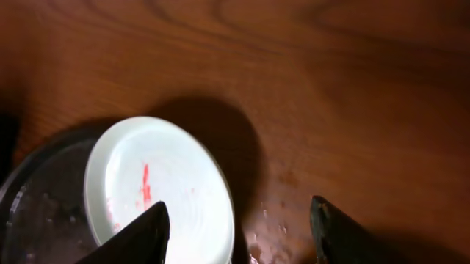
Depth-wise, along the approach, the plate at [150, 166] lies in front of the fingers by 6 in.
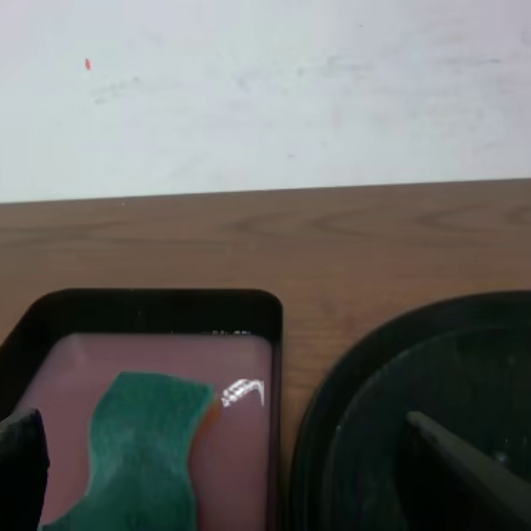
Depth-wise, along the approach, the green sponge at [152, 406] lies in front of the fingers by 6 in.
